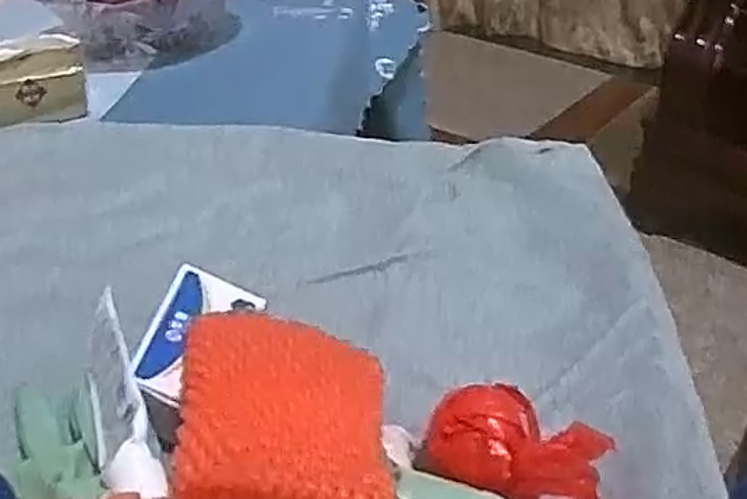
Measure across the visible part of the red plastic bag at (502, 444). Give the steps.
Physical span ≈ 8.7 cm
Endpoints: (435, 411), (597, 491)
Span in pixels = √((597 - 435)² + (491 - 411)²) = 181 px
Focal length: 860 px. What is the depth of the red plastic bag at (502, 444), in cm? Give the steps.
Depth = focal length · physical span / span in pixels = 860 · 8.7 / 181 = 41.3 cm
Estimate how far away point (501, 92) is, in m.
2.161
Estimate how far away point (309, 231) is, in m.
0.614
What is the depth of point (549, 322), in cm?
52.2
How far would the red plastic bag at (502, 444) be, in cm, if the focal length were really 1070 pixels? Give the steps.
Depth = focal length · physical span / span in pixels = 1070 · 8.7 / 181 = 51.4 cm
